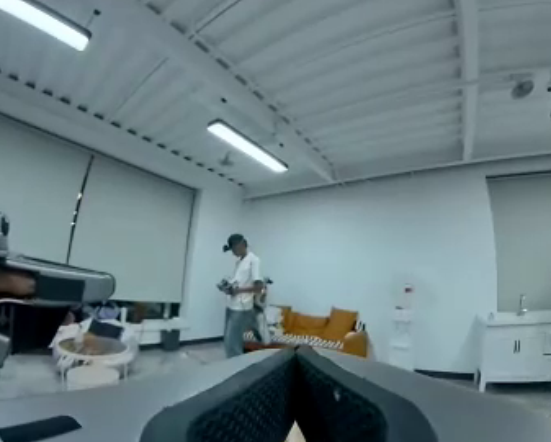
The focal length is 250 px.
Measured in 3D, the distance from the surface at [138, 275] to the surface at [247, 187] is 2.47 m.
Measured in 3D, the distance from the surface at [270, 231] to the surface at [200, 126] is 2.07 m.
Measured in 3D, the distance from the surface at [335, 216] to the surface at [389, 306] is 1.48 m.
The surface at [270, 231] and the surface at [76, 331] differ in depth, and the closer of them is the surface at [76, 331].
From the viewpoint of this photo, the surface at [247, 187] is 4.72 m away.
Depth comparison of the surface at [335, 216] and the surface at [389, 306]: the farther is the surface at [335, 216].
